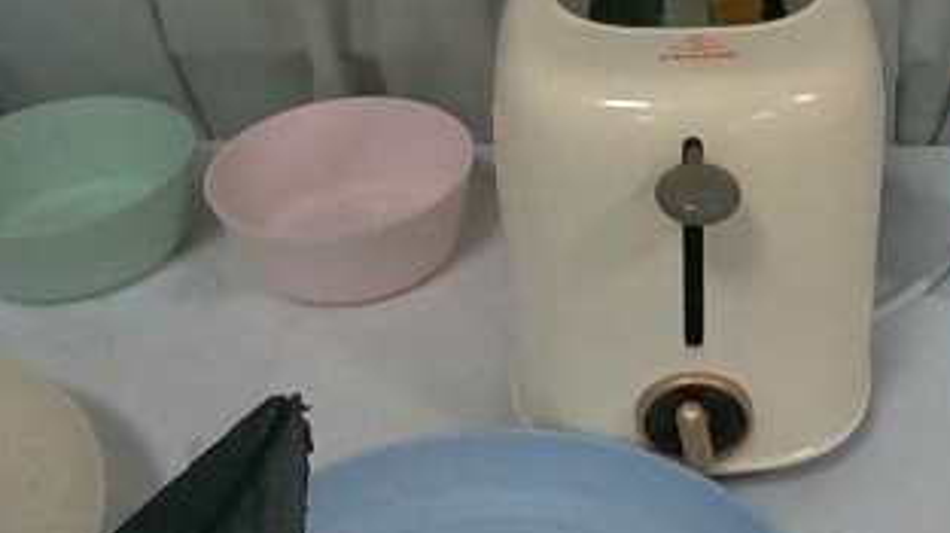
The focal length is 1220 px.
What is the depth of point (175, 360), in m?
0.495
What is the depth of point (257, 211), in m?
0.559
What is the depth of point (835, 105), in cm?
36.7
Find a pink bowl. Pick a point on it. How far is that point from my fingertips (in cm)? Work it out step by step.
Where the fingertips would meet: pixel (751, 403), depth ~ 10.0 cm
Pink bowl: pixel (339, 193), depth ~ 59.0 cm
Ahead = object depth - fingertip depth = 59.0 - 10.0 = 49.0 cm
Right of the fingertips ~ -16.2 cm
Down from the fingertips ~ 0.8 cm
Total distance = sqrt(ahead**2 + right**2 + down**2) = sqrt(49.0**2 + (-16.2)**2 + 0.8**2) = 51.6 cm
